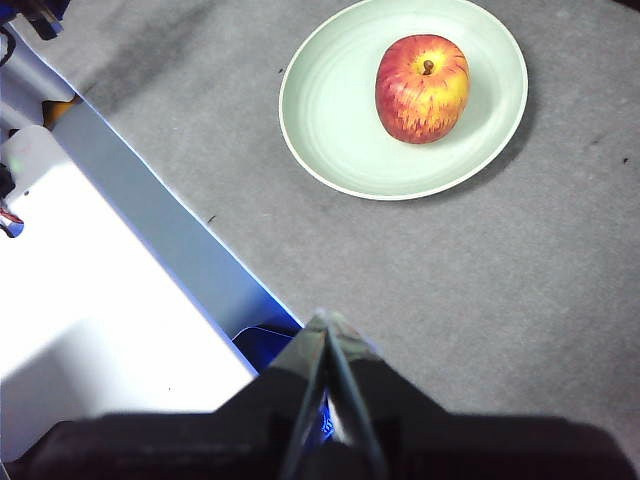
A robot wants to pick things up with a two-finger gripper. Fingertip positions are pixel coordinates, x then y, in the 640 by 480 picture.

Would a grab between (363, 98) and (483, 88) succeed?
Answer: Yes

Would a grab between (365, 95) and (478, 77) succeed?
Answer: Yes

